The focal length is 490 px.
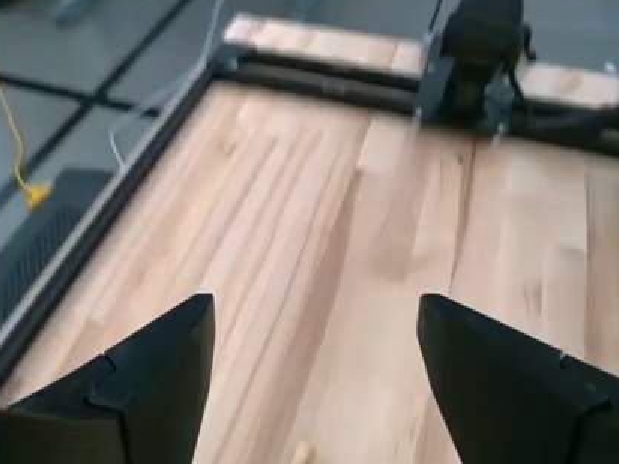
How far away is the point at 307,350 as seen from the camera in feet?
1.575

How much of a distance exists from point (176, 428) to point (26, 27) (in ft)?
9.613

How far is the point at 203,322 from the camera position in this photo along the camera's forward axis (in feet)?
0.304

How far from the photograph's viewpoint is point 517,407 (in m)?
0.072

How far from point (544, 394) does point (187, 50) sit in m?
2.476

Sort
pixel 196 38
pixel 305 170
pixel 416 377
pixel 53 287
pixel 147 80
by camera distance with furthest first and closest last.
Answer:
pixel 196 38
pixel 147 80
pixel 305 170
pixel 53 287
pixel 416 377

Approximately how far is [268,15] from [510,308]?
231.5 centimetres

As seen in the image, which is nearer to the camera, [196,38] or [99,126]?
[99,126]

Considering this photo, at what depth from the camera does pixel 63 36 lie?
2.344m

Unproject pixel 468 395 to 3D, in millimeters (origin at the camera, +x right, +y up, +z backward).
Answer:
(27, -28, -86)

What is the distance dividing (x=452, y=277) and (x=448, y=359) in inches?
18.27

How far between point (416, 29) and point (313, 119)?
198.2 centimetres

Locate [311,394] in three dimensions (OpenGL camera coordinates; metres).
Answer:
(0.001, -0.152, -0.454)

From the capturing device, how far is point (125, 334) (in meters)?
0.484

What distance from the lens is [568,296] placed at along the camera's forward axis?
526 millimetres

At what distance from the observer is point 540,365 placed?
0.235ft

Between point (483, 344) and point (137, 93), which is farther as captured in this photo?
point (137, 93)

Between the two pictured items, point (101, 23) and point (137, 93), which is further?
point (101, 23)

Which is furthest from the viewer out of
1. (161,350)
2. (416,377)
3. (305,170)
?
(305,170)

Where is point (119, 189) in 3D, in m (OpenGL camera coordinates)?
(-0.236, 0.052, -0.588)

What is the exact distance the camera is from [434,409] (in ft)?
1.476

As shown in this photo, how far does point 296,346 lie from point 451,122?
38.4 centimetres

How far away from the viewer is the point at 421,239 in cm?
56.6
